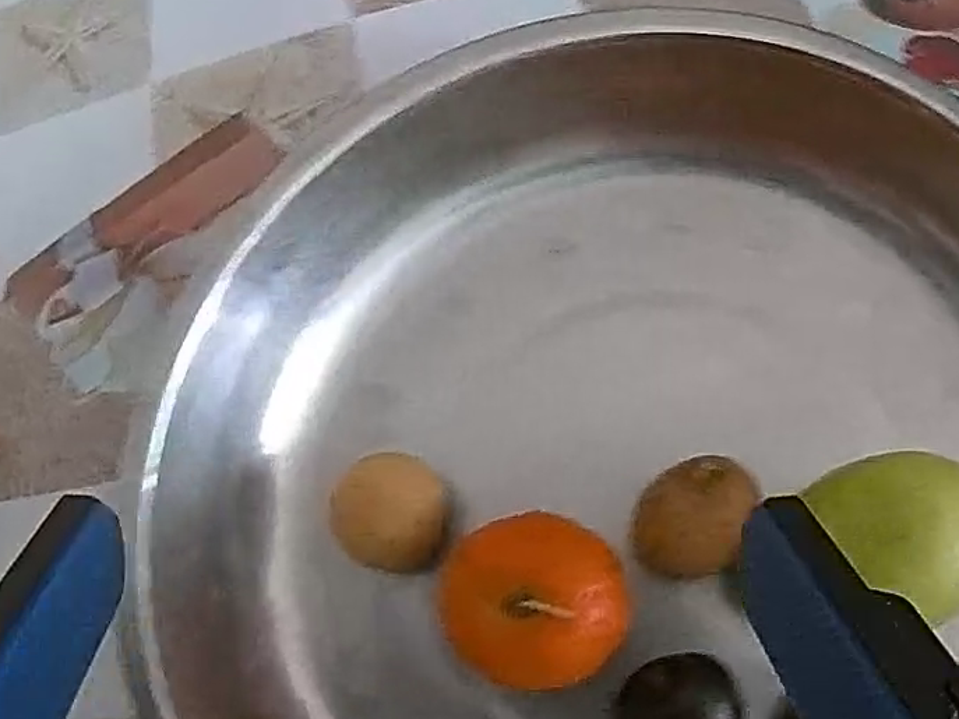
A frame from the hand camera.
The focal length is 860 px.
Estimate the small brown fruit near (385, 508)'s real width, not how big it looks in the image. Use mm. No need to be exact. Number only.
=> 25
distance from the dark fruit near (680, 716) to the small brown fruit near (385, 508) in mm? No need to be exact. Number only.
=> 75
which is deeper the dark fruit near (680, 716) or the small brown fruit near (385, 508)
=> small brown fruit
